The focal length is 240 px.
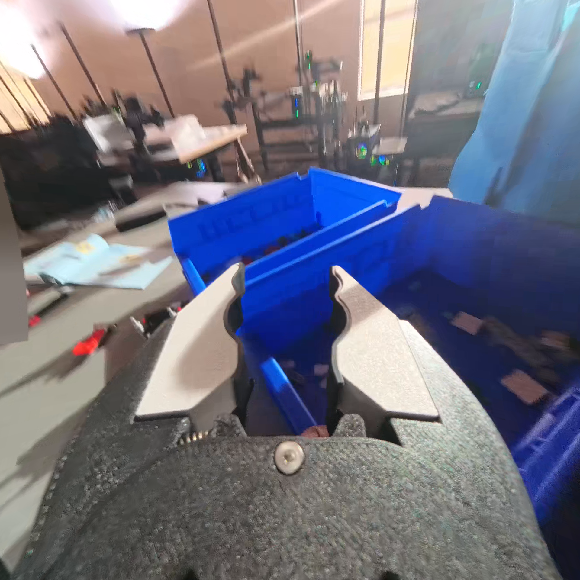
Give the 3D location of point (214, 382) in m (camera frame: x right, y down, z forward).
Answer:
(-0.021, 0.026, 0.069)

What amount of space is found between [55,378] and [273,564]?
1.324 ft

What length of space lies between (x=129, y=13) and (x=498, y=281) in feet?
18.29

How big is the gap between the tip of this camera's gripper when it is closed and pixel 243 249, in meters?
0.33

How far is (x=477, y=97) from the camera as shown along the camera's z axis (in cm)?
169.2

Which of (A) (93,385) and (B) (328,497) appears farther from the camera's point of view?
(A) (93,385)

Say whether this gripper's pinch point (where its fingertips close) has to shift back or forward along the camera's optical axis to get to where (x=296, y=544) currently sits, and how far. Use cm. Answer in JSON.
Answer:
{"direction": "back", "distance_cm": 11.3}

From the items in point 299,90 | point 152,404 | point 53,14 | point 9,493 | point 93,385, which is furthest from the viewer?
point 53,14

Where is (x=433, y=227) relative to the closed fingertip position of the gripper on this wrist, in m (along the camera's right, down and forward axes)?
(0.193, -0.068, 0.171)

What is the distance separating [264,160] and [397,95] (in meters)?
1.79

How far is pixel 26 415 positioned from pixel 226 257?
32.1cm

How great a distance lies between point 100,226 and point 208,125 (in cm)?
420.4

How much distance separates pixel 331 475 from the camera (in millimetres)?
48

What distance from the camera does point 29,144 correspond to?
115.6 cm

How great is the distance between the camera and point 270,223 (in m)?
0.47

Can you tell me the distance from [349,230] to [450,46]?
344.4 cm

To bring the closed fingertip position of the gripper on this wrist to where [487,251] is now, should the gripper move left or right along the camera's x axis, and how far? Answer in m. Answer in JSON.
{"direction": "right", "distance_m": 0.229}

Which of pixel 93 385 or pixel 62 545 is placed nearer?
pixel 62 545

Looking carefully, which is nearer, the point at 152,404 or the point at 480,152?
the point at 152,404

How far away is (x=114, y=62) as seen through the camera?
152.99 inches

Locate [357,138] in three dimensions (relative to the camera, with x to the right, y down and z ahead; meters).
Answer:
(0.701, -1.564, 2.516)

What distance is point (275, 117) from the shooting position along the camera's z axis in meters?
3.06

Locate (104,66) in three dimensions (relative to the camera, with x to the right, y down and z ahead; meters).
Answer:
(-3.022, -3.649, 3.975)

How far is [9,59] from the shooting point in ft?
12.55

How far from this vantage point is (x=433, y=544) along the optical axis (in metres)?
0.04

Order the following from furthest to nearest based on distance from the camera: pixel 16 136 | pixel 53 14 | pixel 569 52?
pixel 53 14
pixel 16 136
pixel 569 52

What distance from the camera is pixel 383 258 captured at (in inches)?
12.00
